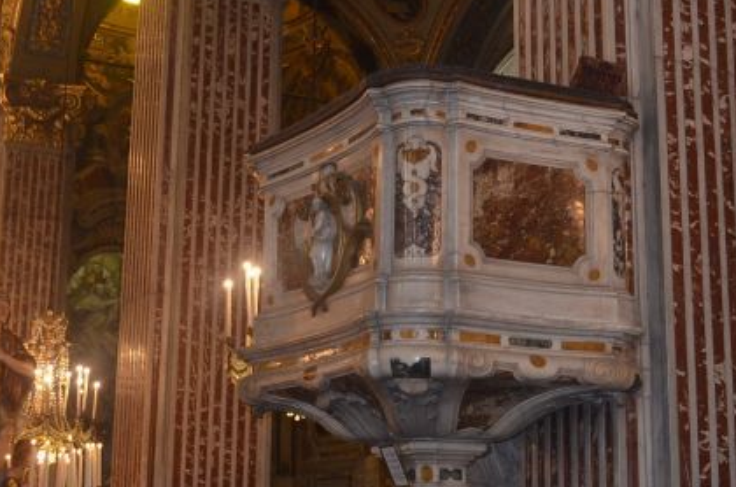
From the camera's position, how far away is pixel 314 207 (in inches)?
244

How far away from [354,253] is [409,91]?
0.74m

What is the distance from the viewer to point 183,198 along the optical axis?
34.1ft

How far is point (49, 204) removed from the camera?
16.4 metres

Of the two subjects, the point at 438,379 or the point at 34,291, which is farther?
the point at 34,291

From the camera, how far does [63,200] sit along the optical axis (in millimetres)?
16508

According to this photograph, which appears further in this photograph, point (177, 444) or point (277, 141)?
point (177, 444)

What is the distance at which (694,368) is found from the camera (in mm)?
5965

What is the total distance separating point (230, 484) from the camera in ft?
32.8

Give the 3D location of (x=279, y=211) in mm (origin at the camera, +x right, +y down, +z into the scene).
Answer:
(-417, -153, 6564)

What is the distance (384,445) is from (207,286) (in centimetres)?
427

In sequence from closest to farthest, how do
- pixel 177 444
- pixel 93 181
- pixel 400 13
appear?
pixel 177 444 < pixel 400 13 < pixel 93 181

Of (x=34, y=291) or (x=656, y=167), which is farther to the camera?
(x=34, y=291)

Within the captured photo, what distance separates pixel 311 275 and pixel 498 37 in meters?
12.0

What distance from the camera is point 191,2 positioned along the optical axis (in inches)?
424

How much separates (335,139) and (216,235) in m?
4.44

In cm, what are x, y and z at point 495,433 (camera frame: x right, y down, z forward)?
(54, 81, 600)

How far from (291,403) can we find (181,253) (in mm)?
4052

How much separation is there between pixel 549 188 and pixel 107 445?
1593cm

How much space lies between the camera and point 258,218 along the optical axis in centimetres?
1047

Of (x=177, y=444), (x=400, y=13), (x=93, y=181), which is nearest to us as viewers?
(x=177, y=444)

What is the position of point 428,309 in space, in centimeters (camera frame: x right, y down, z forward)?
(23, 25, 543)

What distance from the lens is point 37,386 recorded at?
44.5ft
